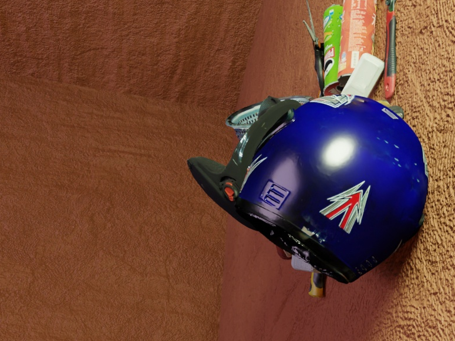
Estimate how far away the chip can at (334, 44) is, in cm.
118.8
